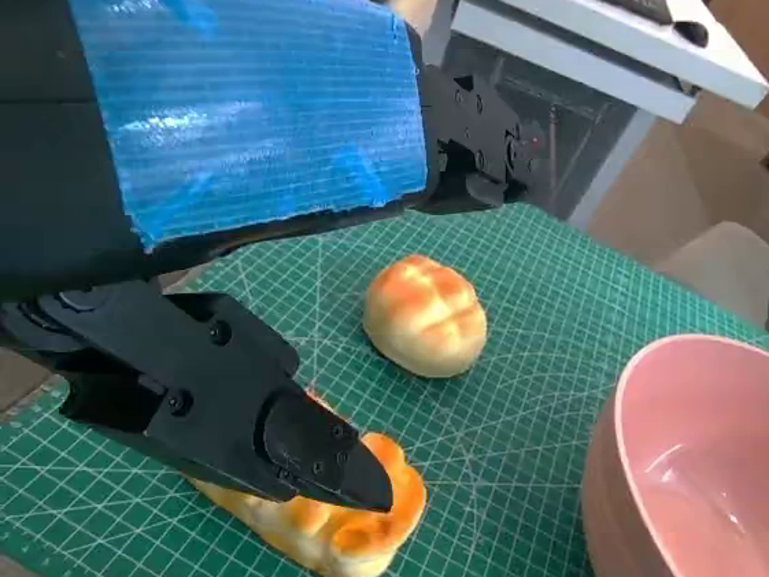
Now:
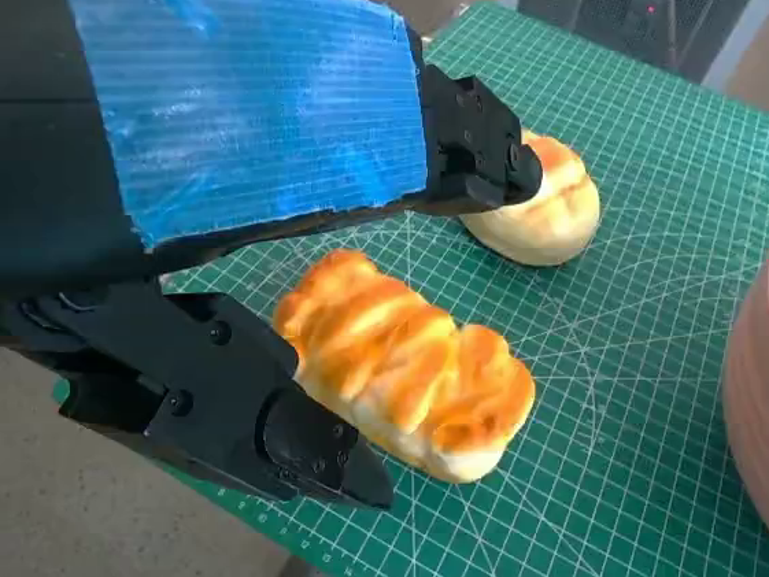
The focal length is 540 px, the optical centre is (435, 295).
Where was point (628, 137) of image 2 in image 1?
[512, 266]
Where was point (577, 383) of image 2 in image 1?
[462, 487]
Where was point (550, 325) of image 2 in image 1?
[440, 433]
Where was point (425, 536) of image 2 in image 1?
out of view
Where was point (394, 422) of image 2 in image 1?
[296, 526]
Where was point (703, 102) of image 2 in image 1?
[573, 240]
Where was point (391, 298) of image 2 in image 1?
hidden
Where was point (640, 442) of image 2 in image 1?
[514, 543]
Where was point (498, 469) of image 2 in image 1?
[388, 571]
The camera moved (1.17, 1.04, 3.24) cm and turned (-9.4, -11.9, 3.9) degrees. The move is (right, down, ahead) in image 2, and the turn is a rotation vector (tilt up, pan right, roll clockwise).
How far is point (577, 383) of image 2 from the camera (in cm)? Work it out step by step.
In image 1: (462, 487)
Lens distortion: small
Without the rotation = (462, 487) rotated by (9.4, 11.9, -3.9) degrees = (584, 390)
Shift in x = 584 - 577 = 7 px, too small to triangulate
Depth by eye ≈ 25.6 cm
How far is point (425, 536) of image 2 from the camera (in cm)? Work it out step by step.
In image 1: out of view, so can't triangulate
Depth by eye ≈ 20.8 cm
